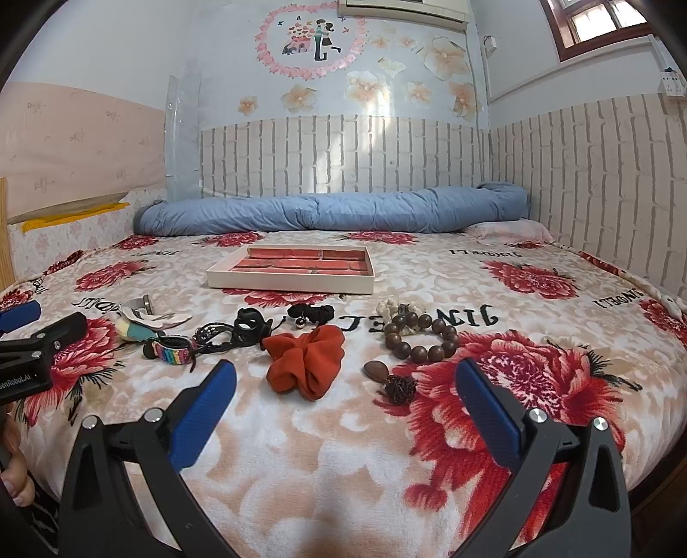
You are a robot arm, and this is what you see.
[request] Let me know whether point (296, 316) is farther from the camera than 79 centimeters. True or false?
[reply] False.
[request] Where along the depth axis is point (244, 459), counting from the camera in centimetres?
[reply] About 14.6 centimeters.
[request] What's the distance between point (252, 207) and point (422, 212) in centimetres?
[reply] About 73.8 centimeters.
